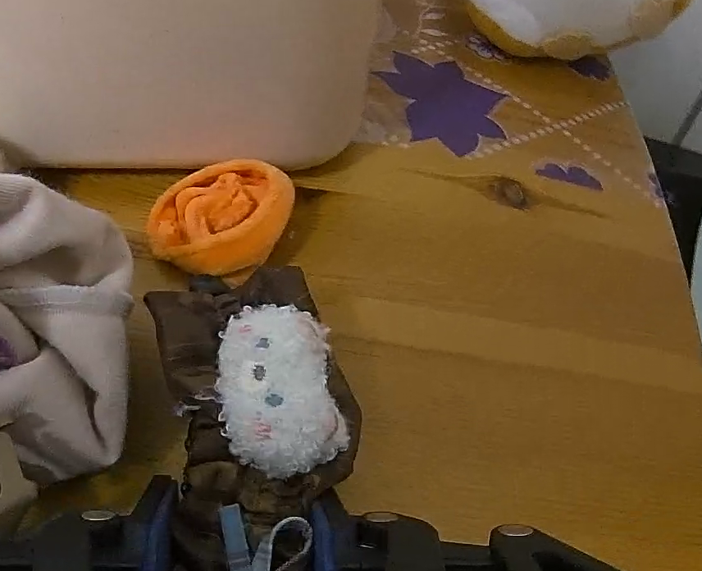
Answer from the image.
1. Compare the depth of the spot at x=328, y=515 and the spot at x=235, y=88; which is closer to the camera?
spot at x=328, y=515
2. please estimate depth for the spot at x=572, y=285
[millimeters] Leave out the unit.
225
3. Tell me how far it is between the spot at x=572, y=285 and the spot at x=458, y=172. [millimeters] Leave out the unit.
67
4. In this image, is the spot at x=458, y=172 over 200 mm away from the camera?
Yes
